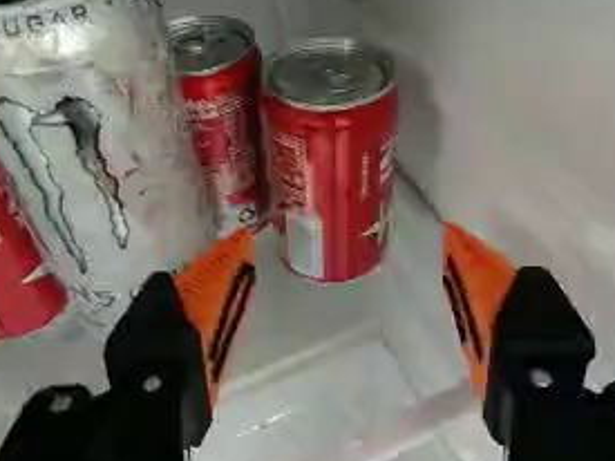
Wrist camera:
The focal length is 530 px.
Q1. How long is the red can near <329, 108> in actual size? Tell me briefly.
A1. Roughly 0.110 m at its longest.

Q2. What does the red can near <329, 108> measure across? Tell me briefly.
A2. Close to 0.051 m.

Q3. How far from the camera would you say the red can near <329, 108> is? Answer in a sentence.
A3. I'd say 0.198 m.

